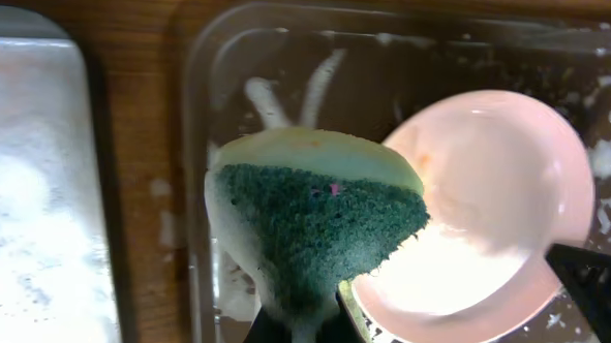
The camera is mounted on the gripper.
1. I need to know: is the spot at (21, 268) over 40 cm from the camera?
no
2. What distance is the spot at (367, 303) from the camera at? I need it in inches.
approx. 9.4 in
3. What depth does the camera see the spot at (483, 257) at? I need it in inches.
approx. 10.1 in
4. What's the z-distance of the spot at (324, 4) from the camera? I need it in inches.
approx. 7.8 in
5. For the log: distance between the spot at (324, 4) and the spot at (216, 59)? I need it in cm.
approx. 7.2 cm
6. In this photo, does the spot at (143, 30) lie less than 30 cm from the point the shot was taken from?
yes
